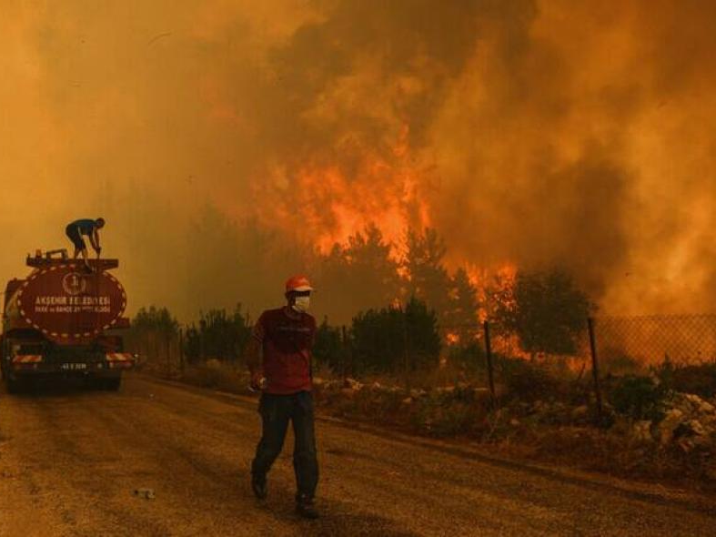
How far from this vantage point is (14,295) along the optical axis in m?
18.1

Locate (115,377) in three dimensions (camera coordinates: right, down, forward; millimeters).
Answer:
(-6394, 2867, 17294)

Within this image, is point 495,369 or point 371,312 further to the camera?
point 371,312

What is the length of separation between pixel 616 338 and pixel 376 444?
36.0 m

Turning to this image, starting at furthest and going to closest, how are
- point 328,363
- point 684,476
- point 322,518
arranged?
1. point 328,363
2. point 684,476
3. point 322,518

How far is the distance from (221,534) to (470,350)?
19.8 meters

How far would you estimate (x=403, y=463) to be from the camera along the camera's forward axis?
828 cm

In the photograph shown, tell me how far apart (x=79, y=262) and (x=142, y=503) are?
12.2 m

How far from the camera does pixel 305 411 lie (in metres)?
5.74

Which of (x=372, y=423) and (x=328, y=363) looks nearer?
(x=372, y=423)

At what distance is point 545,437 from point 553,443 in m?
0.23

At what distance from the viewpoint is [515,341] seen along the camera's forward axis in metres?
45.3

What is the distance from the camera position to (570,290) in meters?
44.6

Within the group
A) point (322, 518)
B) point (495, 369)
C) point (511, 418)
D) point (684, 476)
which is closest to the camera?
point (322, 518)

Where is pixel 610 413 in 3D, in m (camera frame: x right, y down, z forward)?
(3.77, 2.17, 9.81)

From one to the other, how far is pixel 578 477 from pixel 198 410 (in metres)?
8.61

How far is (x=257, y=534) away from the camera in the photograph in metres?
5.20

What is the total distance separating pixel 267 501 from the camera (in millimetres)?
6255

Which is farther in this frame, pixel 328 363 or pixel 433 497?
pixel 328 363

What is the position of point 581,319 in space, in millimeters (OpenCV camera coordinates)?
(14881, 3431, 43625)

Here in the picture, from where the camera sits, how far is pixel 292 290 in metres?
5.80

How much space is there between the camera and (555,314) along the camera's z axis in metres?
43.9

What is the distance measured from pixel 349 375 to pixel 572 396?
10640 mm
